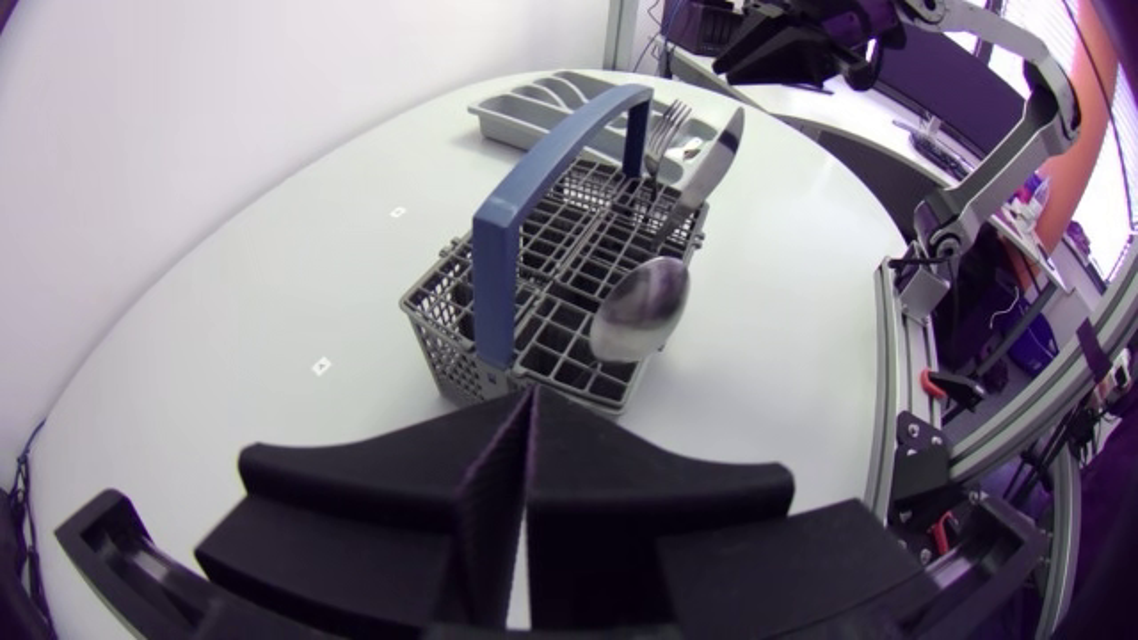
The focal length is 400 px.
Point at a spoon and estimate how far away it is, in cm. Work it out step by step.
Position in the image: (642, 308)
Endpoints: (607, 362), (676, 258)
Size in the image = √((676 − 607)² + (362 − 258)²) = 125 px
Real size ≈ 4.9 cm
Distance = focal length × real size ÷ size in the image = 400 × 4.9 ÷ 125 = 15.7 cm
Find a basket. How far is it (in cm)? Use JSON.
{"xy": [504, 301], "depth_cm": 17.4}
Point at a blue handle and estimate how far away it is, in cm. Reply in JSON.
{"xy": [500, 216], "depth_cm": 15.2}
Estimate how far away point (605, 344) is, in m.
0.153
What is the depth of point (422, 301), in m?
0.243
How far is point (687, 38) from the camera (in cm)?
117.5
